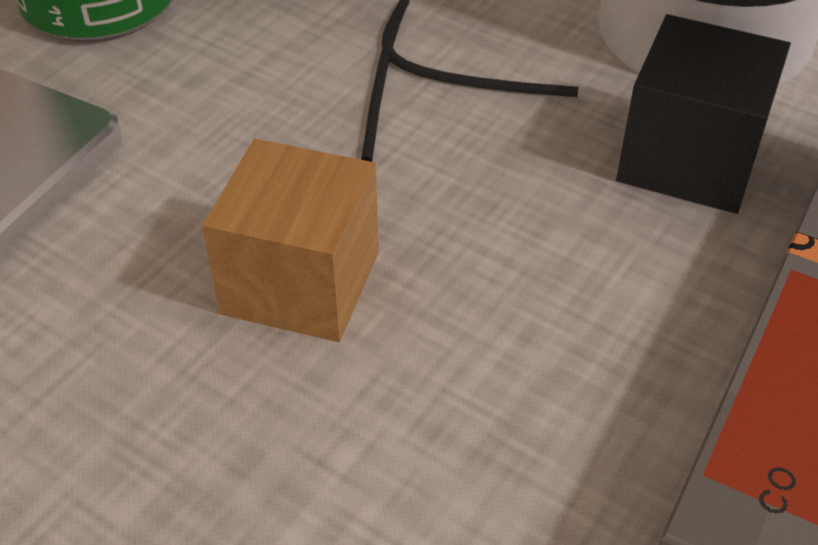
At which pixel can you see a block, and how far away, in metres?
(700, 111), 0.359 metres

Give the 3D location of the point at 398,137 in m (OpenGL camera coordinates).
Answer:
(-0.004, 0.050, -0.411)

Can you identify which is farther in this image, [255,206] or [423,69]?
[423,69]

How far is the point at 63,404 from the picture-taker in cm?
33.0

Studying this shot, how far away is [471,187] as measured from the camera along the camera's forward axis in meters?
0.39

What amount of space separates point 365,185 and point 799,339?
0.435 ft

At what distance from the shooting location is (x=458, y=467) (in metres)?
0.32

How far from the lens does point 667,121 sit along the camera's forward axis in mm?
366

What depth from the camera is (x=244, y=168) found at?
13.38 inches

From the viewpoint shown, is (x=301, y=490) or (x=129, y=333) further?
(x=129, y=333)

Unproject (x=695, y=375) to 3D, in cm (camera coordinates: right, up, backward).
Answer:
(8.8, -3.2, -33.6)

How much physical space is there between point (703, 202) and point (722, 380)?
76 millimetres

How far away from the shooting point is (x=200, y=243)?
1.228ft

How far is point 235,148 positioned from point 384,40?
82 millimetres

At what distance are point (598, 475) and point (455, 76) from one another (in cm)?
18.1

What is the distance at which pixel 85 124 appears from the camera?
39.8cm

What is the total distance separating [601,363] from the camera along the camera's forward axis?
13.37 inches

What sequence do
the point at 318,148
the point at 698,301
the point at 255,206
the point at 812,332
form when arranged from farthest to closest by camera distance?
the point at 318,148, the point at 698,301, the point at 255,206, the point at 812,332
